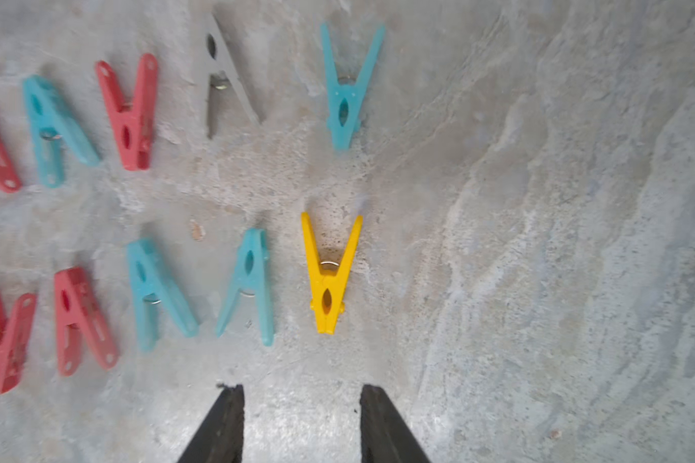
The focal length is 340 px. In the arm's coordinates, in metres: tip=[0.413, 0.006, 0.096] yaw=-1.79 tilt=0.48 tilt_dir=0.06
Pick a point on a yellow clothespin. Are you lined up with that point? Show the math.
Yellow clothespin: pixel (327, 274)
Spot straight below the gripper: (325, 316)
Gap right in the image ≈ 0.001 m
Gap up in the image ≈ 0.019 m
Image right, in the arm's axes = (cos(yaw), sin(yaw)) = (cos(-1.79), sin(-1.79)) = (-0.217, -0.976)
Image up, in the arm's axes = (-sin(yaw), cos(yaw)) = (0.976, -0.217)
Move = gap right * image right + gap up * image up = 0.001 * (-0.217, -0.976) + 0.019 * (0.976, -0.217) = (0.018, -0.005) m
Goal = tip + move = (0.413, 0.006) + (0.018, -0.005) = (0.431, 0.001) m
Length of the move = sqrt(0.018^2 + (-0.005)^2) = 0.019 m
Lined up (within 0.02 m)? 0.019 < 0.02, so yes
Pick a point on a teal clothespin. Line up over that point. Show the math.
Teal clothespin: pixel (347, 88)
Spot straight below the gripper: (325, 316)
Gap right in the image ≈ 0.010 m
Gap up in the image ≈ 0.101 m
Image right, in the arm's axes = (cos(yaw), sin(yaw)) = (cos(-1.79), sin(-1.79)) = (-0.217, -0.976)
Image up, in the arm's axes = (-sin(yaw), cos(yaw)) = (0.976, -0.217)
Move = gap right * image right + gap up * image up = 0.010 * (-0.217, -0.976) + 0.101 * (0.976, -0.217) = (0.096, -0.032) m
Goal = tip + move = (0.413, 0.006) + (0.096, -0.032) = (0.509, -0.026) m
Length of the move = sqrt(0.096^2 + (-0.032)^2) = 0.101 m
Lined up before moving (within 0.02 m)? 0.101 >= 0.02, so no
